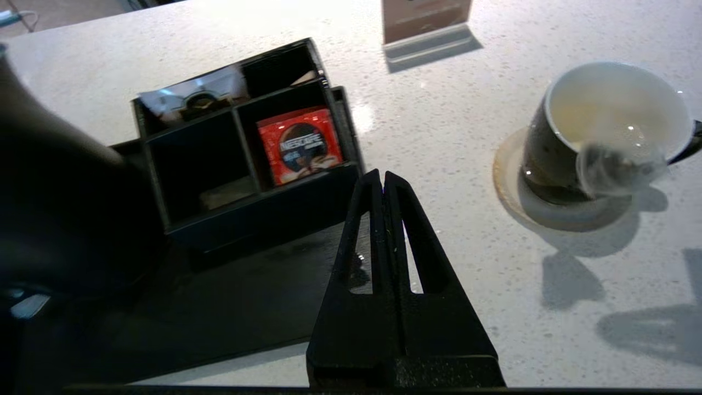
Question: the round coaster near (508, 184) vs the tea bag near (608, 170), which is further away
Answer: round coaster

Question: Give me the range from the camera to the red packet near (300, 143). I need it in centimetres.
Answer: 32.1

Question: The compartment box near (247, 219) is how far from the camera, in centimetres?
Answer: 30.9

Question: What depth would a depth sensor at the camera report for the spot at pixel (22, 237), in centimetres?
Answer: 24.4

Question: The spot at pixel (178, 101) — depth, in centimetres?
Answer: 30.5

Question: How far off is the spot at pixel (617, 337) from whoever took this picture, in centimetres?
Answer: 27.9

Question: In the actual world, the tea bag near (608, 170) is how far from the compartment box near (247, 219), in centimetres?
Answer: 27.0

